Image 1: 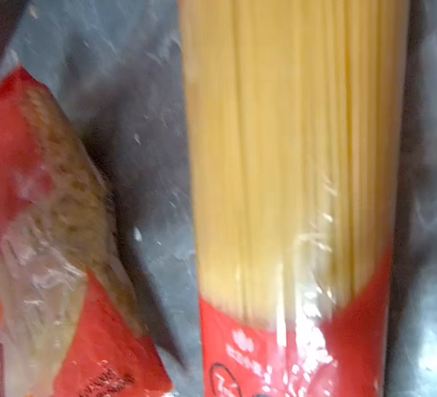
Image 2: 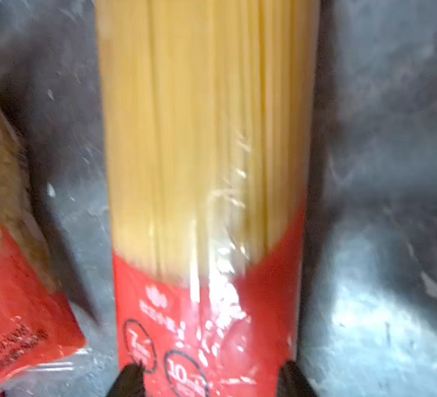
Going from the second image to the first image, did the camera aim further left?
Yes
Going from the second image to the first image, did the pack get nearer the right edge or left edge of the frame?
Right edge
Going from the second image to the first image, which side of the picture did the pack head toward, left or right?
Right
